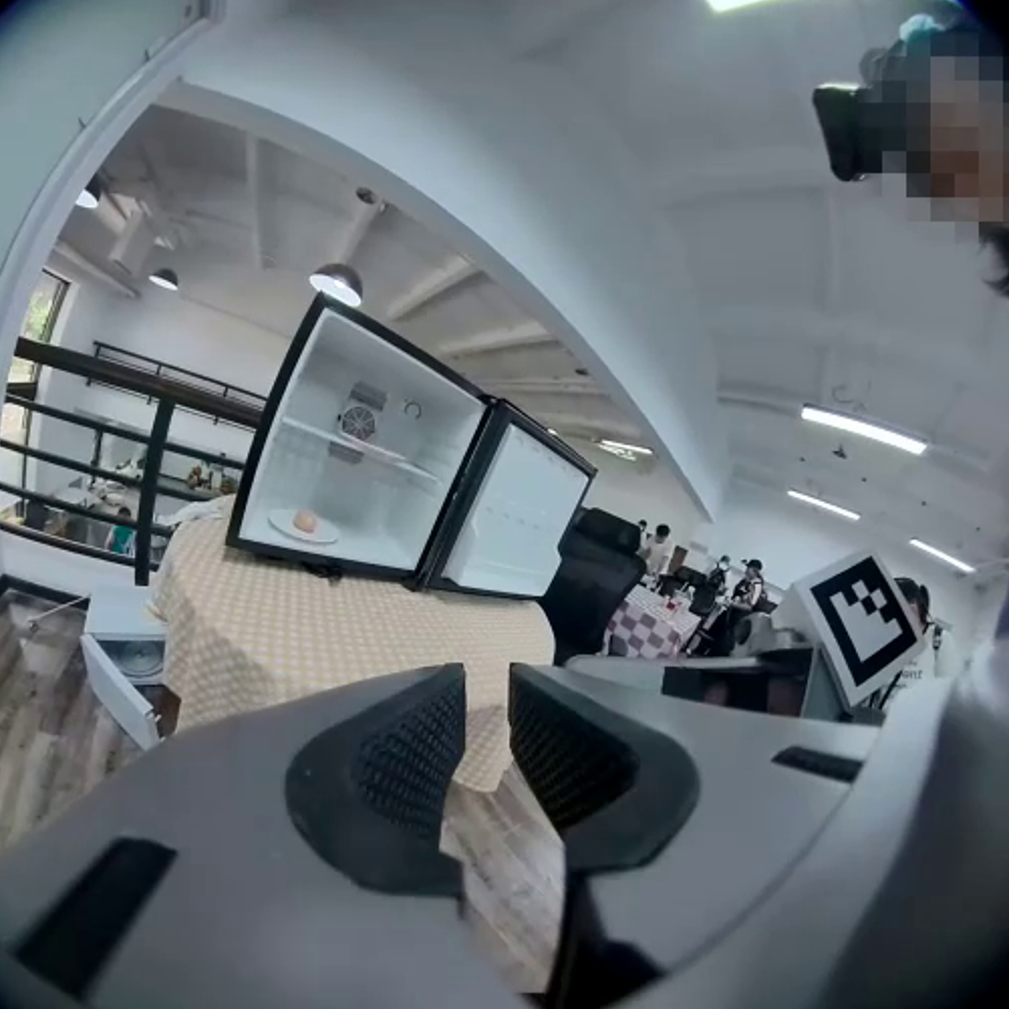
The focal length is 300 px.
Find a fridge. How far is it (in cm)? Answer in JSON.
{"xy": [454, 508], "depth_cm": 67.0}
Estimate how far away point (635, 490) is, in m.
5.154
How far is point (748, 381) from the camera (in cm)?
296.4
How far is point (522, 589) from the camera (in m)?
0.823
